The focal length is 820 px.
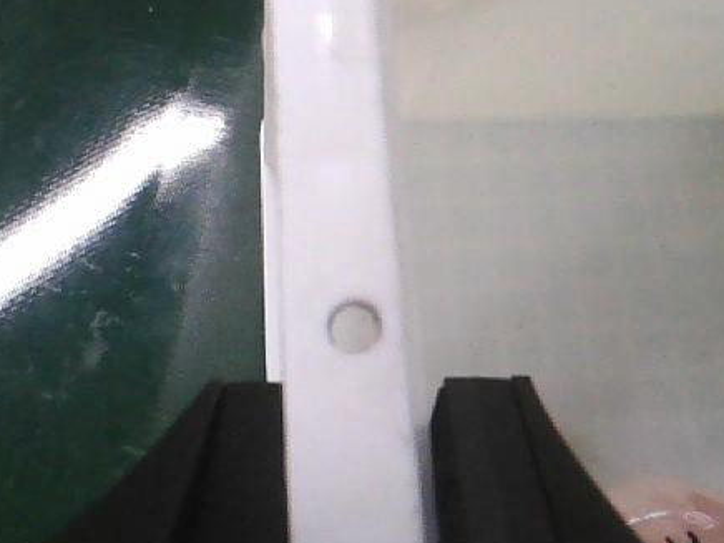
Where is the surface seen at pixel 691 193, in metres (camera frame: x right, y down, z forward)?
(0.144, -0.034, 0.358)

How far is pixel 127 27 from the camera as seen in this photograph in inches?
18.27

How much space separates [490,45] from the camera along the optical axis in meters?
0.296

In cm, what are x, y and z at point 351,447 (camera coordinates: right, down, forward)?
(-0.1, 2.0, 9.2)

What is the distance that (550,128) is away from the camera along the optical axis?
1.176 ft

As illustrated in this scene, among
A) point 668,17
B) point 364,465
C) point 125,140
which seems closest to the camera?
point 364,465

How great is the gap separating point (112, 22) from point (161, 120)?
0.070 m

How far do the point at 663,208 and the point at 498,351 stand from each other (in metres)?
0.099

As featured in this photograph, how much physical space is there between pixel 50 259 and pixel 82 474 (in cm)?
10.8

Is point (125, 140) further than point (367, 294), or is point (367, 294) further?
point (125, 140)

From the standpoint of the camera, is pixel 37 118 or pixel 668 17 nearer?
pixel 668 17

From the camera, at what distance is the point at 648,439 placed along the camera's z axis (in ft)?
1.062

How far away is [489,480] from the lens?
8.8cm

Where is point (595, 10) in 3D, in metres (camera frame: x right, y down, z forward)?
(0.080, -0.089, 0.277)

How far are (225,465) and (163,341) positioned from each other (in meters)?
0.316

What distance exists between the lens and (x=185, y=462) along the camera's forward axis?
9.0 centimetres

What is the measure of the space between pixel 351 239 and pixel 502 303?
0.787ft

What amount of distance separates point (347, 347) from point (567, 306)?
25.4cm

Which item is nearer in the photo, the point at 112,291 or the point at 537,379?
the point at 537,379

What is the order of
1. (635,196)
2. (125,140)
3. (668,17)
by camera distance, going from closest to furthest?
(668,17), (635,196), (125,140)

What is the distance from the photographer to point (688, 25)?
290mm

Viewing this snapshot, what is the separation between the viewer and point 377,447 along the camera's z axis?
0.306 feet

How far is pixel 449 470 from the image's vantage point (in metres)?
0.092
